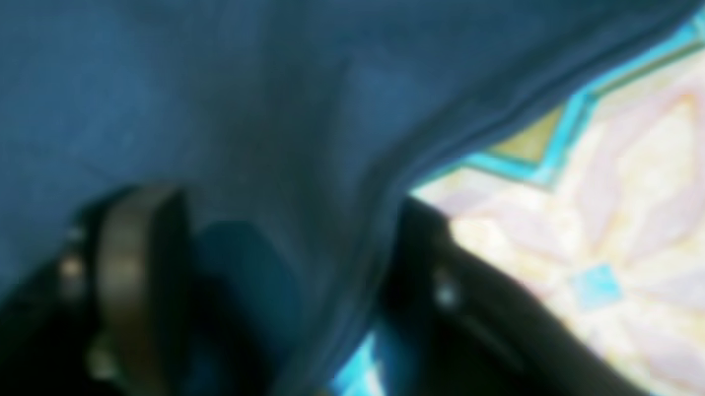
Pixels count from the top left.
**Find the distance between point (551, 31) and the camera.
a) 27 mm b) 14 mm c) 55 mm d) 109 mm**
d

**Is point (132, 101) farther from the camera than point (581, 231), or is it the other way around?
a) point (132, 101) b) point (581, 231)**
a

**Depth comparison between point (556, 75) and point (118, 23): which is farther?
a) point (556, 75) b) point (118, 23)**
b

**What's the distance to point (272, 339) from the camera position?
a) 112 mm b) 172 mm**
a

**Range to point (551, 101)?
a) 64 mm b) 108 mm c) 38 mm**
b

